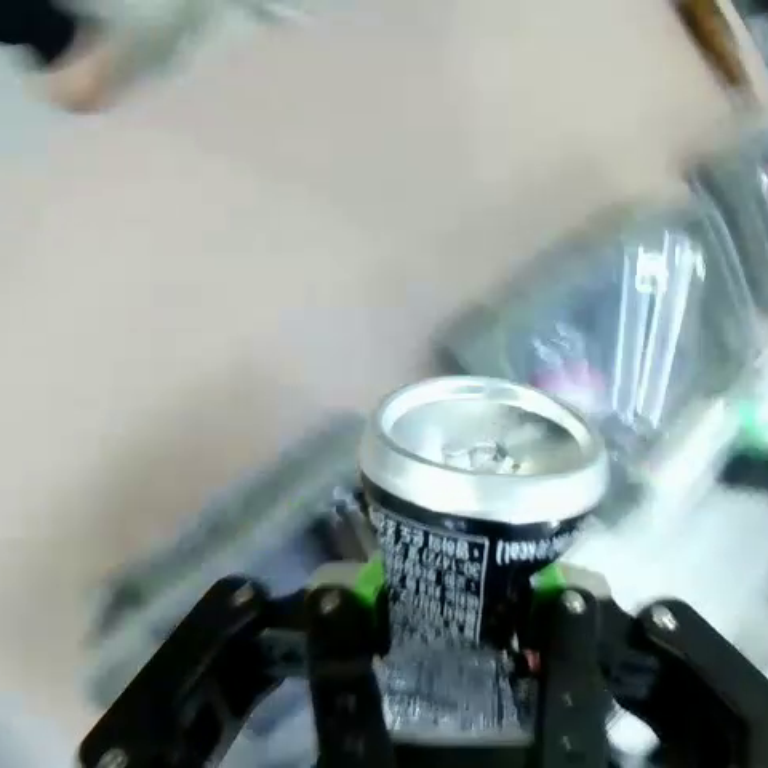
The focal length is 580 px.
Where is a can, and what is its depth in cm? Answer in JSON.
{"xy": [487, 527], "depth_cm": 9.8}
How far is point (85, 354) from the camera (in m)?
0.379
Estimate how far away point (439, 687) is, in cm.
11.5
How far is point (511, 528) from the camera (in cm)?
9.8
